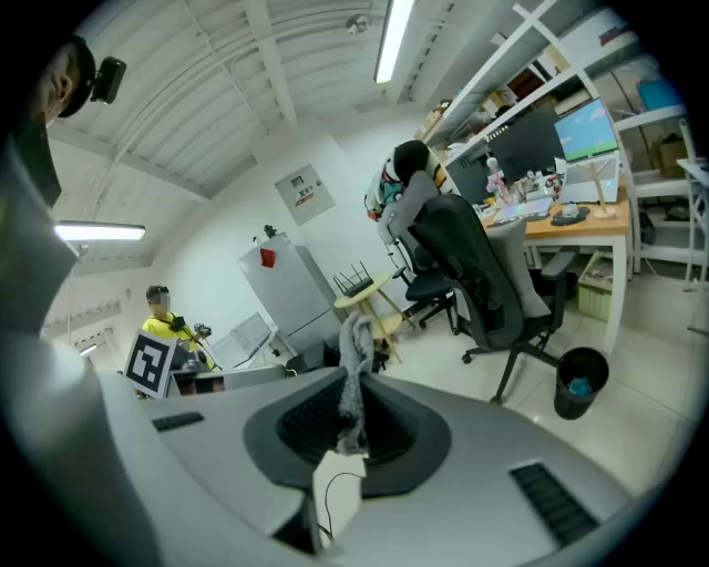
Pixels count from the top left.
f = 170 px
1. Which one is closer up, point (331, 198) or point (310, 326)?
point (310, 326)
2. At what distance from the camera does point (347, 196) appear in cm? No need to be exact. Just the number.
180
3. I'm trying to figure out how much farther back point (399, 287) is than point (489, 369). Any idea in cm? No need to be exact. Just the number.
112
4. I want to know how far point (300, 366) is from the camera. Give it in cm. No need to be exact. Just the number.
125
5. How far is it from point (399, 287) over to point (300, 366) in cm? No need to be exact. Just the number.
135
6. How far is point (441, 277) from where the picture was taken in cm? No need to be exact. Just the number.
139
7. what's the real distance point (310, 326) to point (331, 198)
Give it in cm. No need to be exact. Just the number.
139
